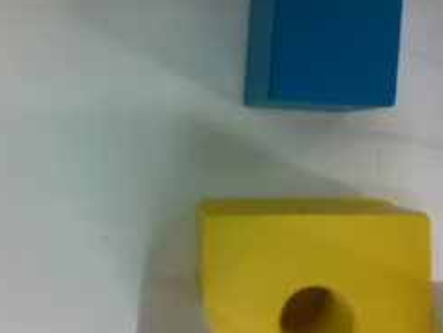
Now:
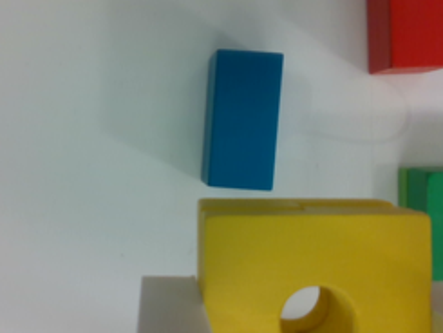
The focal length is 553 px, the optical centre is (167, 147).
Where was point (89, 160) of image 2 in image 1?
[43, 67]
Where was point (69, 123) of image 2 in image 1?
[6, 1]
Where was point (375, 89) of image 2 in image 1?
out of view
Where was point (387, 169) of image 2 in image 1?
out of view
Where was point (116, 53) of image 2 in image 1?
out of view
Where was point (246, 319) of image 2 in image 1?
moved
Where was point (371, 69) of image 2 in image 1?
out of view
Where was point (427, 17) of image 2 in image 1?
out of view
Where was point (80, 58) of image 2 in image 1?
out of view
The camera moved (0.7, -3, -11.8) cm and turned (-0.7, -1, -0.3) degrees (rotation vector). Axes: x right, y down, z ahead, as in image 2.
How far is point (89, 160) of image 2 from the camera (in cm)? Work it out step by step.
Same point in image 1: (43, 67)
Lens distortion: small
Corrected for the turn = (43, 67) rotated by (0.7, 1, 0.3) degrees = (53, 60)
Shift in y = 60 - 160 = -100 px
Pixels from centre = 60 - 147 = -87 px
Depth = (focal length * move down - pixels from centre * move ahead) / shift = (553 * (-3) - (-87) * (-11.8)) / (-100) = (-1659 - 1026.6) / (-100) = -2685.6 / (-100) = 26.9 cm
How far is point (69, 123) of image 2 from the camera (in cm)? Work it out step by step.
Same point in image 1: (6, 1)
Lens distortion: small
Corrected for the turn = (6, 1) rotated by (0.7, 1, 0.3) degrees = (17, -6)
Shift in y = -6 - 123 = -129 px
Pixels from centre = -6 - 147 = -153 px
Depth = (focal length * move down - pixels from centre * move ahead) / shift = (553 * (-3) - (-153) * (-11.8)) / (-129) = (-1659 - 1805.4) / (-129) = -3464.4 / (-129) = 26.9 cm
